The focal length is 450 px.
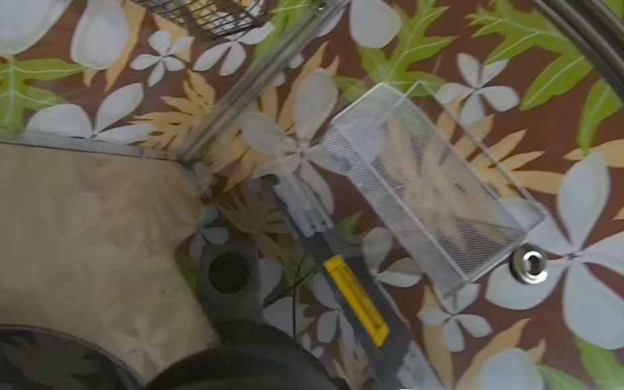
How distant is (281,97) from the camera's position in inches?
33.11

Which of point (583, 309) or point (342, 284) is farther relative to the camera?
point (583, 309)

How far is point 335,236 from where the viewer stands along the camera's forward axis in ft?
2.294

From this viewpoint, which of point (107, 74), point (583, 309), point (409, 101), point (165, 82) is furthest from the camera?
point (409, 101)

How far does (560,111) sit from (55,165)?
673 mm

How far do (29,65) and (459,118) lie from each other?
58.6cm

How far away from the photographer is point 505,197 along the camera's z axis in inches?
26.91

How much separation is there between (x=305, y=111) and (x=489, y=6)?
12.06 inches

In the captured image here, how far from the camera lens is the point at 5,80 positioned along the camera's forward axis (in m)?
0.501

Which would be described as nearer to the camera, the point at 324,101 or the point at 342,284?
the point at 342,284

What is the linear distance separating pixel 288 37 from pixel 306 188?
0.268m

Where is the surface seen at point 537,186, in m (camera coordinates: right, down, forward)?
(0.299, -0.008, 0.670)

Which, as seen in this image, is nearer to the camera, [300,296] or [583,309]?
[300,296]

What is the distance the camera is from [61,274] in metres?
0.468

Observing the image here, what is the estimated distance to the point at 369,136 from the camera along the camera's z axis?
76.7 centimetres

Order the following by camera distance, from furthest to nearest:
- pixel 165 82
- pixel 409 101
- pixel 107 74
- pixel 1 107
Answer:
pixel 409 101 → pixel 165 82 → pixel 107 74 → pixel 1 107

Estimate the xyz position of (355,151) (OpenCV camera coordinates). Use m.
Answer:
(0.055, -0.055, 0.658)

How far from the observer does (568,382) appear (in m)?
0.648

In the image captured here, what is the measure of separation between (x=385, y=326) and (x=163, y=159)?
480 mm

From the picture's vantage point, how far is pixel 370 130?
30.17 inches

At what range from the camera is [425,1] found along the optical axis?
2.442 feet

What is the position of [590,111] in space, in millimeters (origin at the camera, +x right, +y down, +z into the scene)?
(349, -97, 649)

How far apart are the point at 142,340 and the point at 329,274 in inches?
9.54
